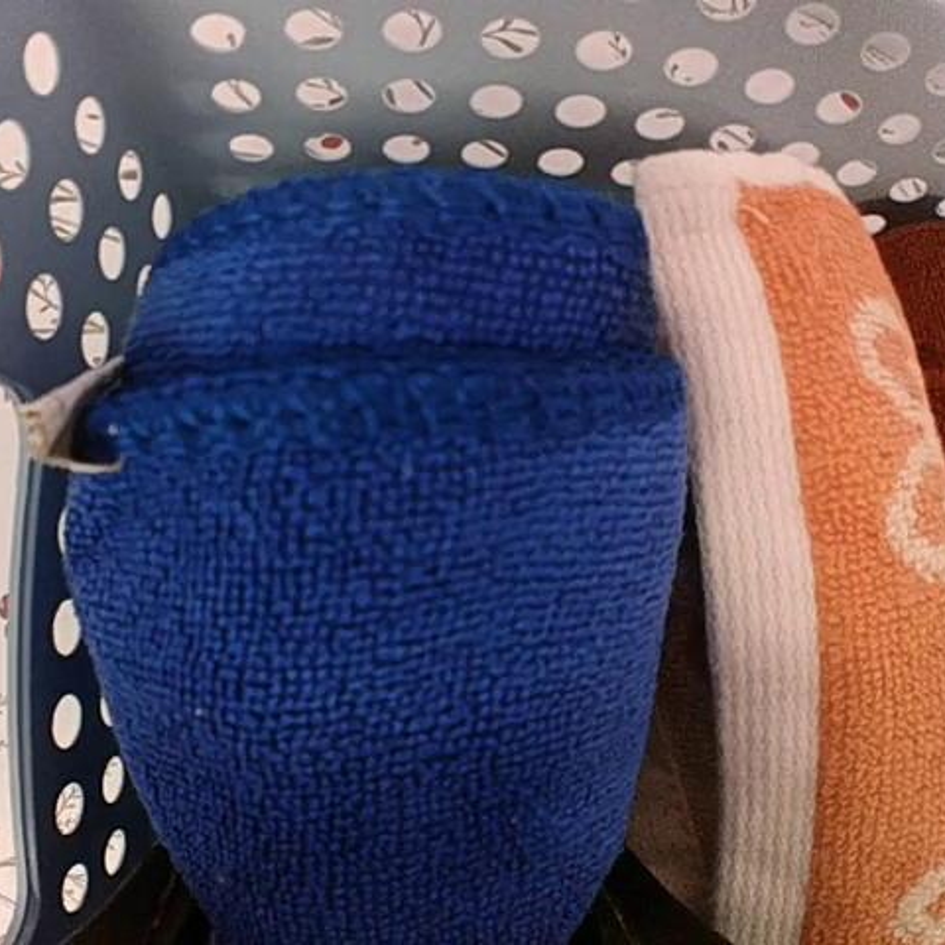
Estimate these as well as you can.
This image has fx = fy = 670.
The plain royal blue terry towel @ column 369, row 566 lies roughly 0.061 meters from the fingertips.
